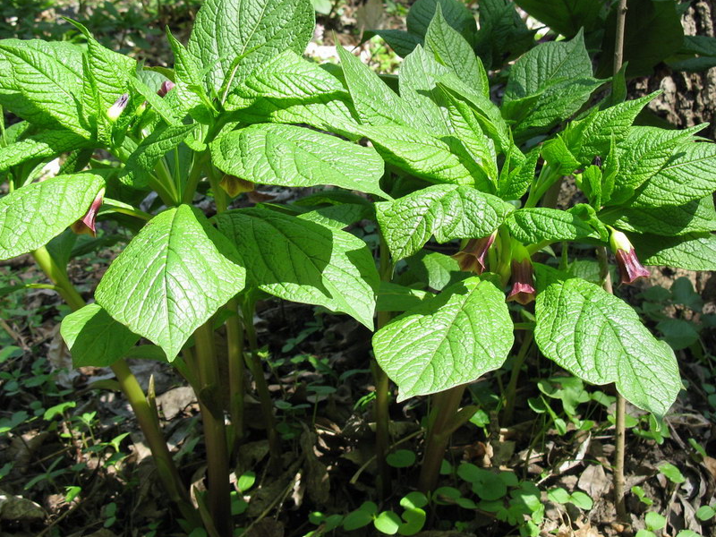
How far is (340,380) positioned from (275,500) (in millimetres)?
503

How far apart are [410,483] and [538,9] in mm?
1256

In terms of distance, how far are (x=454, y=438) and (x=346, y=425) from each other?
0.99 ft

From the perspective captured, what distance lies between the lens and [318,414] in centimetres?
200

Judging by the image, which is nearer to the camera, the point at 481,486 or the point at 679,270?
the point at 481,486

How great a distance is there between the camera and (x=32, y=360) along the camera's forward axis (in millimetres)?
2489

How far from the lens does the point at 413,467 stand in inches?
71.8

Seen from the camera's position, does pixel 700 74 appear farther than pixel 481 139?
Yes

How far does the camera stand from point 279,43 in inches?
46.5

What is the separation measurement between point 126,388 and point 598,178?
104 cm

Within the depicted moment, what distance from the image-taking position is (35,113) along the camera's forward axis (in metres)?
1.11

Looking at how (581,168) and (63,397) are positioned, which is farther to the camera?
(63,397)

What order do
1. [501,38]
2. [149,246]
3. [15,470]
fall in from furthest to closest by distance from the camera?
1. [15,470]
2. [501,38]
3. [149,246]

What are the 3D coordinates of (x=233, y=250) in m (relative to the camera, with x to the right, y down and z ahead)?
(-0.20, -0.03, 1.07)

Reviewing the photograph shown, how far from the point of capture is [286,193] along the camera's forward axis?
3.17 metres

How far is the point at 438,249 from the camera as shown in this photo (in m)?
2.38

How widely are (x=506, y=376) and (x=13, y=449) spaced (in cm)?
153

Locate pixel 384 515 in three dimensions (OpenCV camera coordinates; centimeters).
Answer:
(6, 56, 154)

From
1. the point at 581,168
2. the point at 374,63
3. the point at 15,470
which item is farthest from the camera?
the point at 374,63

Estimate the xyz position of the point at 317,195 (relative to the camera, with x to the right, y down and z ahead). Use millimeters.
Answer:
(-88, -158, 1449)

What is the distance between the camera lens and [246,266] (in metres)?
1.12

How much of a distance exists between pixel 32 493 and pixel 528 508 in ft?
4.54

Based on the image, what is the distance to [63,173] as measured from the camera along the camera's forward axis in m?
1.15
